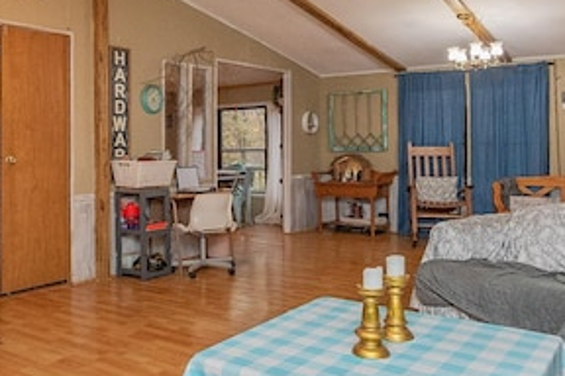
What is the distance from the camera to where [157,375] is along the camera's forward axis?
3173 mm

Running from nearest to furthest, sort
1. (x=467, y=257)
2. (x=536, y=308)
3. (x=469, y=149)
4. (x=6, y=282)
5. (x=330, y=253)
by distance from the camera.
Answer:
(x=536, y=308) < (x=467, y=257) < (x=6, y=282) < (x=330, y=253) < (x=469, y=149)

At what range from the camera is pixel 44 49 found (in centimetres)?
487

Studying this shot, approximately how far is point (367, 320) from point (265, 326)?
1.65 ft

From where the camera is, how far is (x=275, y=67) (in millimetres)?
7791

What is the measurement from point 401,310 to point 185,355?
1.56m

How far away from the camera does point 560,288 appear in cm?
309

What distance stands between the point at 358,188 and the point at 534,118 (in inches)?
84.2

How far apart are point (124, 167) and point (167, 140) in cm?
83

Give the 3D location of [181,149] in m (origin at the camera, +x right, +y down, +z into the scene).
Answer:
(-1.03, -0.39, 6.18)

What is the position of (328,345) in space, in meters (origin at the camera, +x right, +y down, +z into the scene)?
(0.15, 0.55, 2.28)

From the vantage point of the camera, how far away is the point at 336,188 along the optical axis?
8.16 m

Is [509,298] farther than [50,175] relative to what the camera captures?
No

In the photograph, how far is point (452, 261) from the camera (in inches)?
143

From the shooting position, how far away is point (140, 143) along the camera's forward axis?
5.73m

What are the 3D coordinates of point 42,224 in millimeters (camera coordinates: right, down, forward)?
(-1962, 295, 4907)

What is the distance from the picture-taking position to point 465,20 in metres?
6.36

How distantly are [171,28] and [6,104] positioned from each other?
2.04 m

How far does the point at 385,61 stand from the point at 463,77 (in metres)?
0.95

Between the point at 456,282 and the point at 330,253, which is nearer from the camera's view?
the point at 456,282

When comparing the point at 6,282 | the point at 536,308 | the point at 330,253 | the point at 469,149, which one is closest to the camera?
the point at 536,308

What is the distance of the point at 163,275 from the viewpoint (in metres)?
5.47

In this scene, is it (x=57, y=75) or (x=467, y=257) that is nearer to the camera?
(x=467, y=257)
